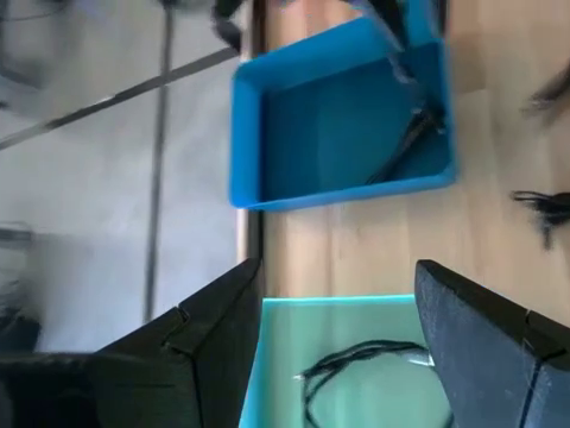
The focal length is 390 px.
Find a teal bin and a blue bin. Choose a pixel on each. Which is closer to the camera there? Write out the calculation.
Teal bin: at (330, 302), depth ≈ 43.6 cm
Blue bin: at (317, 119), depth ≈ 48.8 cm
Compare the depths: 43.6 < 48.8
Closer: teal bin
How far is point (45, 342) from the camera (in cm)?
236.1
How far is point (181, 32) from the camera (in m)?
2.255
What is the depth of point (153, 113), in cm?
223.6
